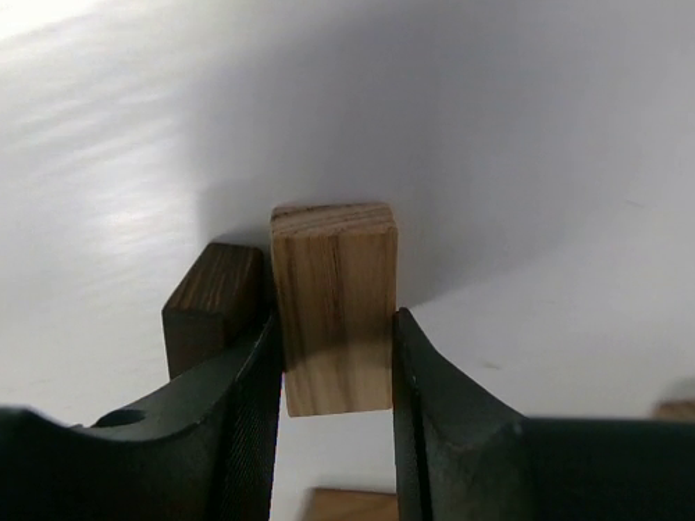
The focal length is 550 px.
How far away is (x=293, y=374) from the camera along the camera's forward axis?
0.461ft

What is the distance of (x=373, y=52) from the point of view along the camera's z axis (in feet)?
0.382

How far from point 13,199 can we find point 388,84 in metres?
0.090

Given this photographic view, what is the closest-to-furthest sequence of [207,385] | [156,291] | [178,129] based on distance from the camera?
[207,385] < [178,129] < [156,291]

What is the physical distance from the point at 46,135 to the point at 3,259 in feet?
0.116

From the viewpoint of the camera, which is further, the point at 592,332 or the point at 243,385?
the point at 592,332

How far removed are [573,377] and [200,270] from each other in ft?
0.412

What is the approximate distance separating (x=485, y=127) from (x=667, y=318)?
0.310ft

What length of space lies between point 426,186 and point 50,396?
121 millimetres

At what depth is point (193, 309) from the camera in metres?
0.113

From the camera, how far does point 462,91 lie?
0.123 metres

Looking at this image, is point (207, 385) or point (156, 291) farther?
point (156, 291)

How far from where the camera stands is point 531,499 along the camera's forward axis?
0.103 ft

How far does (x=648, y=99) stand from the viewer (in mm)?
129

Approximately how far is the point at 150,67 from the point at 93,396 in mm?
98

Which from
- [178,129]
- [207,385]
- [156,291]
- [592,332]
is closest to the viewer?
[207,385]

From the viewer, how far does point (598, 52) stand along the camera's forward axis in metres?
0.122

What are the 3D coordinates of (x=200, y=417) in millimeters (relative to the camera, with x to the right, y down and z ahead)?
(-20, 21, 74)

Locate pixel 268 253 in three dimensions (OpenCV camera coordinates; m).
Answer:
(-0.020, -0.002, 0.140)

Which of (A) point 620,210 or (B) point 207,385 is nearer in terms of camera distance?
(B) point 207,385

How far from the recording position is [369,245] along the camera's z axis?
4.87 inches

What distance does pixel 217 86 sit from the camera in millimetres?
117

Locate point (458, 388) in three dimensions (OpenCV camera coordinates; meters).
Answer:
(0.018, 0.021, 0.089)
